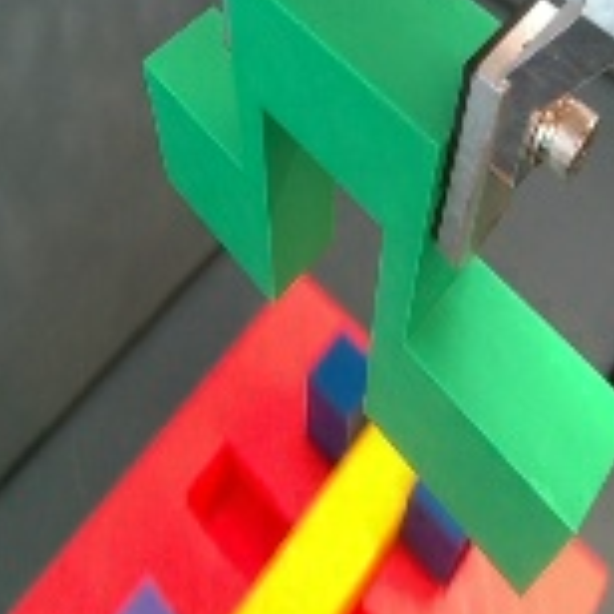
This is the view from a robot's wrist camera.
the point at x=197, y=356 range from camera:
46.6 cm
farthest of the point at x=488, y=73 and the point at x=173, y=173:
the point at x=173, y=173
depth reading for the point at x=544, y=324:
17.5 cm
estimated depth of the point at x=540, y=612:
33.6 cm
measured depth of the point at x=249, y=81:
16.7 cm
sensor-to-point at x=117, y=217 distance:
45.3 cm
